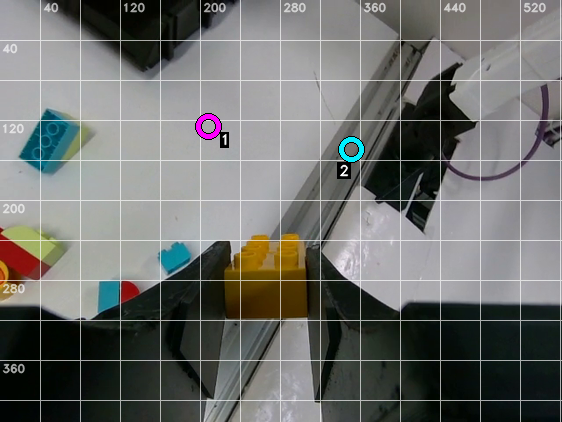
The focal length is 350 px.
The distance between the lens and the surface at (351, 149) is 55.0cm.
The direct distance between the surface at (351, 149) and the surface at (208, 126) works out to 22.6cm.
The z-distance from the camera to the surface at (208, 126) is 47.4cm.
